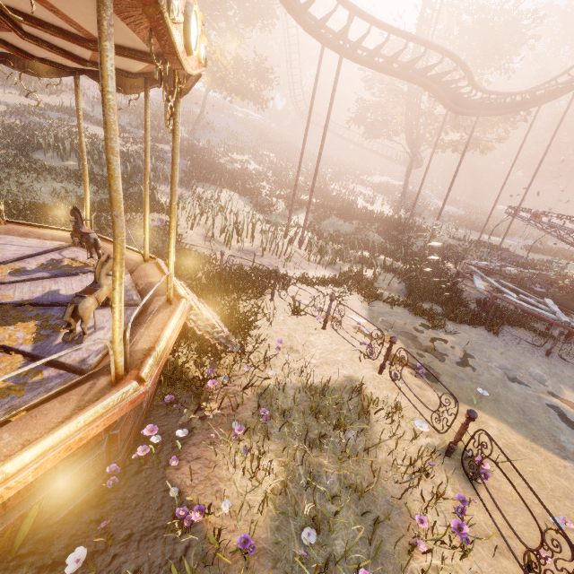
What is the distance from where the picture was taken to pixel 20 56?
15.6 feet

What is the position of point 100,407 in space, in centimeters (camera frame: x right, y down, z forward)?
(-178, 115, 274)

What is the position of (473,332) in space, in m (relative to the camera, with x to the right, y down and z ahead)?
(6.34, 1.54, 9.78)

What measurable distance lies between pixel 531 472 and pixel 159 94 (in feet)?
199

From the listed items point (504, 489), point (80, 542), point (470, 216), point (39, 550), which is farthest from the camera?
point (470, 216)

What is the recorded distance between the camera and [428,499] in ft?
13.3

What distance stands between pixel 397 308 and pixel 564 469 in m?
5.95

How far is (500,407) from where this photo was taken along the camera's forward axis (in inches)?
247

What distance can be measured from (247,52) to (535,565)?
68.7 m

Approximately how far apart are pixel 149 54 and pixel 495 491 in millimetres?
7650

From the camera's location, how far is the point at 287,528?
11.7 feet

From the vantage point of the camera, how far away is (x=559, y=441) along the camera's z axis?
18.6ft

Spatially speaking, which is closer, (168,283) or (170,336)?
(170,336)

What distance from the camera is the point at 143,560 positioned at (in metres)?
3.10

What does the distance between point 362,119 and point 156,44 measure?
33.1 meters

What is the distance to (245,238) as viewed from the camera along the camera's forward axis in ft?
45.3

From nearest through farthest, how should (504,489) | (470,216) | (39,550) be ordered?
(39,550) → (504,489) → (470,216)

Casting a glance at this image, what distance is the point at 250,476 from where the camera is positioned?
4141 mm

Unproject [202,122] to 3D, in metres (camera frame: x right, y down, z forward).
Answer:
(-11.49, -22.31, 38.91)

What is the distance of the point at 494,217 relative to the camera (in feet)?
163

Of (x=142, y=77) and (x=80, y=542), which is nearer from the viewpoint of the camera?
(x=80, y=542)

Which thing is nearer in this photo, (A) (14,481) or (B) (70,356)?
(A) (14,481)

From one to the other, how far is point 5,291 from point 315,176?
11453 mm
